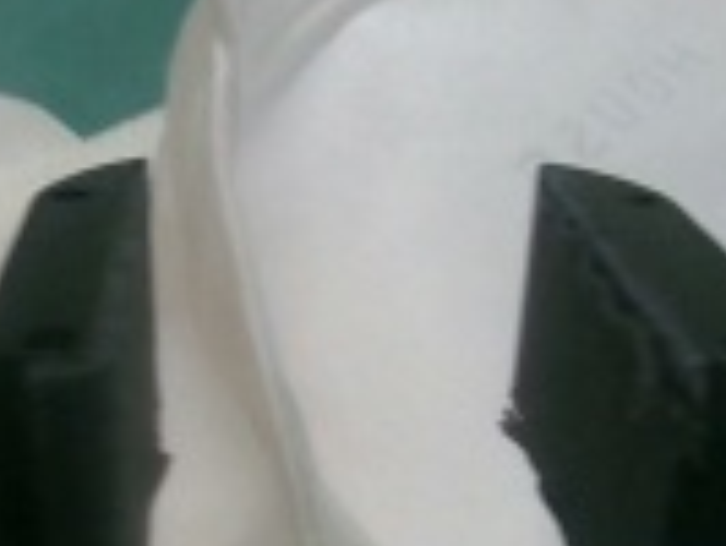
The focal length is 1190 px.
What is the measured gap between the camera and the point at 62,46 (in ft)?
0.737

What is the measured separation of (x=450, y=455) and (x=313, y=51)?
79mm

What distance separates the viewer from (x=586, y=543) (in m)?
0.101

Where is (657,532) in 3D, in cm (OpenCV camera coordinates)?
(2.1, 1.9, 8.7)

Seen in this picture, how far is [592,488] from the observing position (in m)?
0.100

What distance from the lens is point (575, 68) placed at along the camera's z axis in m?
0.227

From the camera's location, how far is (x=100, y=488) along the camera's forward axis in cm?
7.9

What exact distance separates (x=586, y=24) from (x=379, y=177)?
5.7 cm

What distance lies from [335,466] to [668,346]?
9.4 cm

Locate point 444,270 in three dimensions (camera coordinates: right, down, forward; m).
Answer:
(0.013, 0.000, 0.198)

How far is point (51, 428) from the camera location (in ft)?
0.253

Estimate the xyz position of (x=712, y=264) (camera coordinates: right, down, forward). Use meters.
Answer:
(0.028, 0.000, 0.099)

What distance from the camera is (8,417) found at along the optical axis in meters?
0.079

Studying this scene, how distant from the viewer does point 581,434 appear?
0.103m

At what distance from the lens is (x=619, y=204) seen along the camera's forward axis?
11.1 cm

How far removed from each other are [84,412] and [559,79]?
163mm

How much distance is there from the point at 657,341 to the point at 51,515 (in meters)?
0.046
